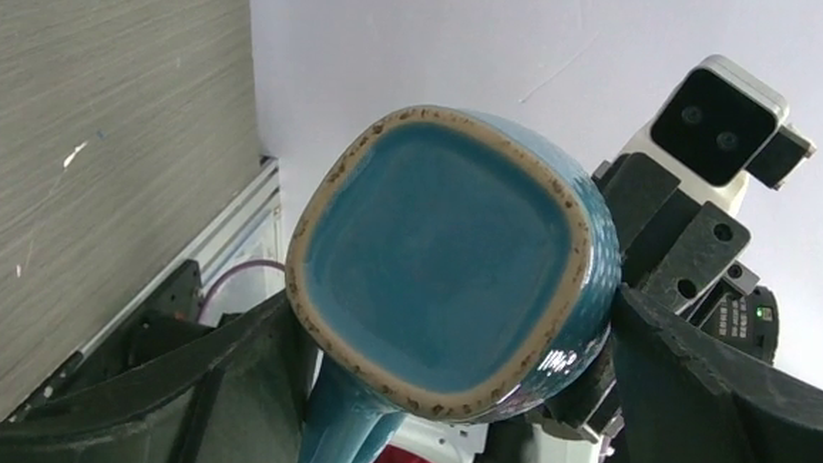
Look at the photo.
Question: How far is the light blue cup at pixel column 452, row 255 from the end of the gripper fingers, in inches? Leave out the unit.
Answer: 1.5

